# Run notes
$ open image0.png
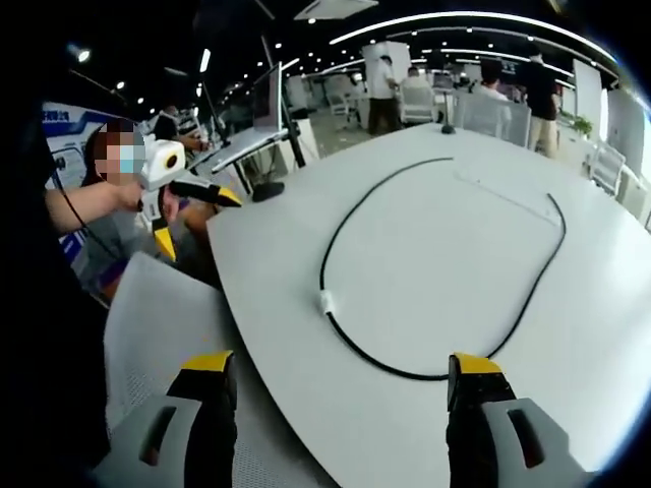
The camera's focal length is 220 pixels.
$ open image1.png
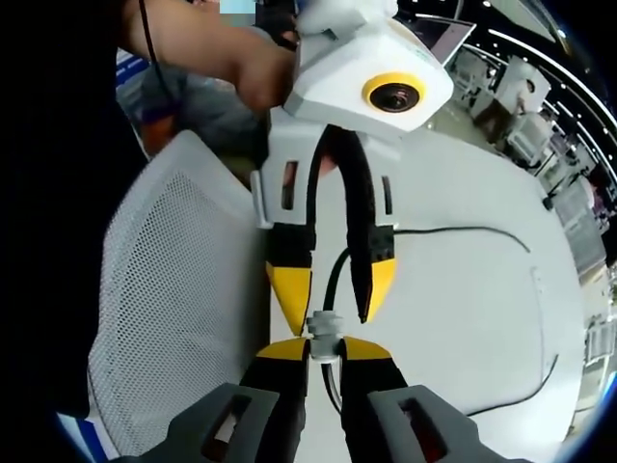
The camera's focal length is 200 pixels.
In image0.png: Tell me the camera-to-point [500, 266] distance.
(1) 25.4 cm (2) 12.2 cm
1
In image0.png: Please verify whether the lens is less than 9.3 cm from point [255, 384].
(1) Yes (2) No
2
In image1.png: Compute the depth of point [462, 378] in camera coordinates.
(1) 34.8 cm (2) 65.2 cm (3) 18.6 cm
3
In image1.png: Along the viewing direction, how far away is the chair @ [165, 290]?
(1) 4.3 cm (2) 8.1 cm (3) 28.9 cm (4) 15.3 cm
4
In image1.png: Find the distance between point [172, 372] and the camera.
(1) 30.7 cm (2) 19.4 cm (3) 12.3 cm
3
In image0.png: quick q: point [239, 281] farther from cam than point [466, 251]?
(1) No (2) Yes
2
